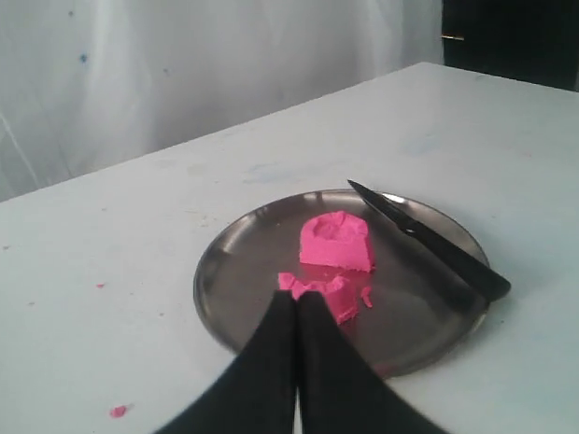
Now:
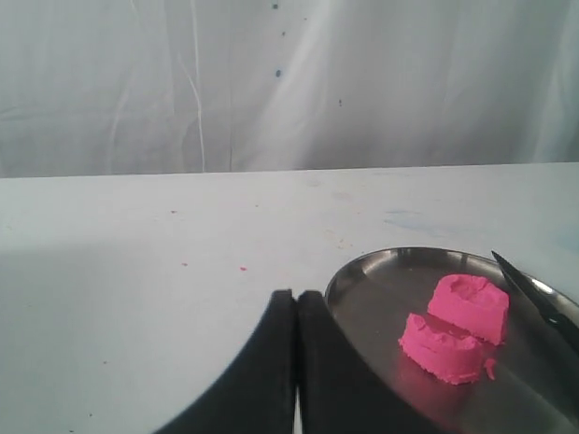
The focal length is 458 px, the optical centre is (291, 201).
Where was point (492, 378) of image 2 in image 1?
[370, 305]
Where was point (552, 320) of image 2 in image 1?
[410, 230]
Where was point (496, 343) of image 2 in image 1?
[368, 269]
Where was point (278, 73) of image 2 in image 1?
[84, 58]
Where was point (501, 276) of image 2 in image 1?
[360, 202]
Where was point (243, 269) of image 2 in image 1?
[101, 286]
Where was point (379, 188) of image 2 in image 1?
[234, 148]
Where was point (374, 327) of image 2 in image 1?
[252, 297]
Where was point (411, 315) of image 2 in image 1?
[280, 274]
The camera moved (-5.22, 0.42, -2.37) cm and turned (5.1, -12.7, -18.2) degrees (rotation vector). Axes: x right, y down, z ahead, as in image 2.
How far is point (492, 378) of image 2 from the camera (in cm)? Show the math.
Same point in image 1: (370, 305)
Lens distortion: small
Without the rotation = (370, 305) rotated by (-5.1, 12.7, 18.2) degrees = (435, 394)
Disparity in x = 435 − 492 = -57 px
Pixels from centre = 435 − 291 = 144 px
Depth = (focal length × move right − pixels from centre × move ahead) / disparity = (458 × (-5.22) − 144 × (-2.37)) / (-57) = (-2390.76 − (-341.28)) / (-57) = -2049.48 / (-57) = 36.0 cm
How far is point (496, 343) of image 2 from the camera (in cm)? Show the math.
Same point in image 1: (368, 269)
Lens distortion: small
Without the rotation = (368, 269) rotated by (-5.1, 12.7, 18.2) degrees = (445, 356)
Disparity in x = 445 − 496 = -51 px
Pixels from centre = 445 − 291 = 154 px
Depth = (focal length × move right − pixels from centre × move ahead) / disparity = (458 × (-5.22) − 154 × (-2.37)) / (-51) = (-2390.76 − (-364.98)) / (-51) = -2025.78 / (-51) = 39.7 cm
